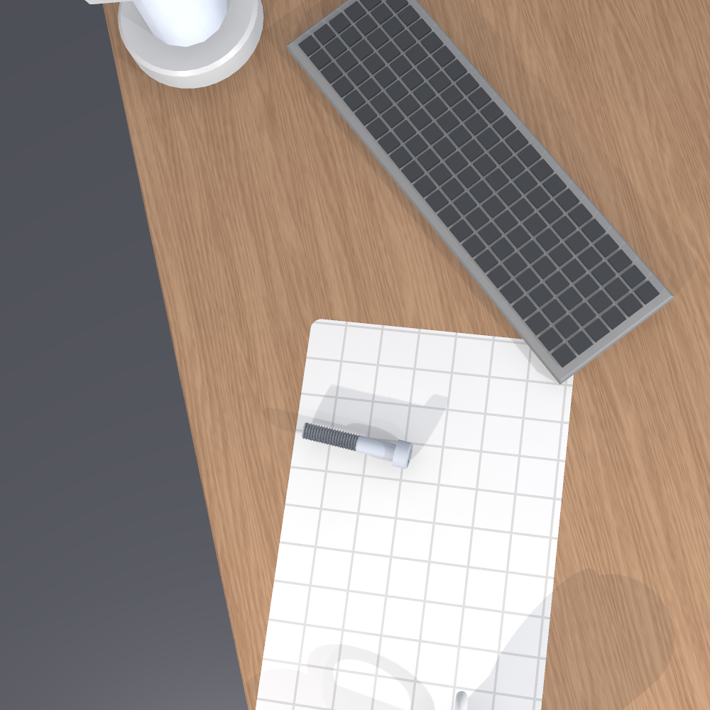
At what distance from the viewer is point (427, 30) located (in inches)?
44.41

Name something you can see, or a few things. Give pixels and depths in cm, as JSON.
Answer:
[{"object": "keyboard", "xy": [481, 180], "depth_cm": 108.8}]

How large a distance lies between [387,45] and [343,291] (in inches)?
9.78

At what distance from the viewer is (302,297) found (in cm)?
110.4

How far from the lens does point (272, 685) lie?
1030 millimetres

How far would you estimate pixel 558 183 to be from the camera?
107.7cm

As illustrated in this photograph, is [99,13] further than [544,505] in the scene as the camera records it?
Yes

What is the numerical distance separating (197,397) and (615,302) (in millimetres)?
401

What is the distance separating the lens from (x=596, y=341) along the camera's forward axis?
3.415 ft

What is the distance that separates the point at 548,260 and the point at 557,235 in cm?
2.7

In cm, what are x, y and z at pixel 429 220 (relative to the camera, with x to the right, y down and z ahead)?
(7.0, -12.7, 109.1)

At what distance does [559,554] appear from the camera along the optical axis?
1022 mm

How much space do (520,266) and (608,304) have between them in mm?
88

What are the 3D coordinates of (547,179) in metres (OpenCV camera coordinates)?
(0.181, -0.164, 1.079)

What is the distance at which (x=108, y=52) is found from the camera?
6.460 ft

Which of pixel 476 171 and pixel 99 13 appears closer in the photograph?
pixel 476 171

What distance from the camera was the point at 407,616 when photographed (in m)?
1.027

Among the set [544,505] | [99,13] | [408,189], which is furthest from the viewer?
[99,13]
